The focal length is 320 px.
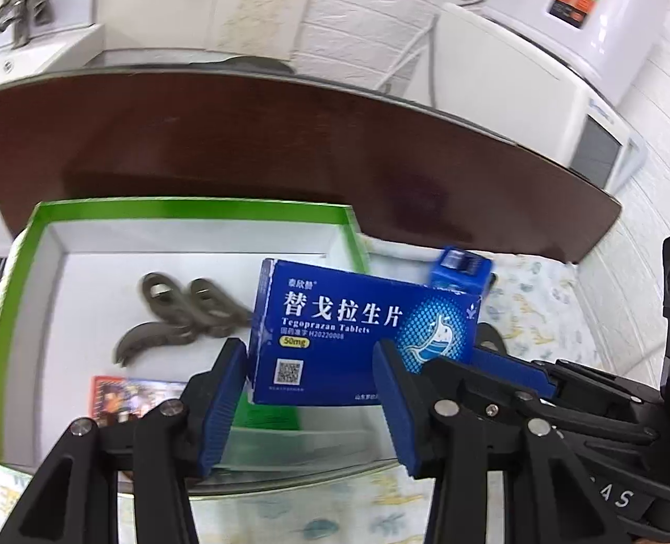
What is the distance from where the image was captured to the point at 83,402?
0.169 meters

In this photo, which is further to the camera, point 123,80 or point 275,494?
point 275,494

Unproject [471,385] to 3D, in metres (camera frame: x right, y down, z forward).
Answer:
(0.056, 0.046, 0.117)

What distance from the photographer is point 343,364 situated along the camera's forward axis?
0.406 feet

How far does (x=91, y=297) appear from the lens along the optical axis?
217 mm

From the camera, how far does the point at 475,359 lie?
0.153m

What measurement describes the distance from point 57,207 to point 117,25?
0.567m

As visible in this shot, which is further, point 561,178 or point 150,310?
point 561,178

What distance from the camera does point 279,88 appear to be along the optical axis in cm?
18.3

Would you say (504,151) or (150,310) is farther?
(504,151)

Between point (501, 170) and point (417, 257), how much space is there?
0.425 feet

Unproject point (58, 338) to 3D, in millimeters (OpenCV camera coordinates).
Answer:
(-225, 57, 185)

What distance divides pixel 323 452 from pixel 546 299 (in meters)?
0.402

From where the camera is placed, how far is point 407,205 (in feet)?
0.962

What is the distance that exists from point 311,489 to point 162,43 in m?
0.794

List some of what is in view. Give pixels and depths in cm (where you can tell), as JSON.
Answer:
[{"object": "blue pill box", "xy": [361, 337], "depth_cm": 12.7}, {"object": "colourful card", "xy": [126, 397], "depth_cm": 17.3}, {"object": "green tray", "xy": [9, 290]}, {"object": "dark brown board", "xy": [262, 144], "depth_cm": 21.6}, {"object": "white machine", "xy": [565, 29]}]

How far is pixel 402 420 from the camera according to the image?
3.17 inches

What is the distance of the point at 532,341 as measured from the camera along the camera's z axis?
0.352 metres
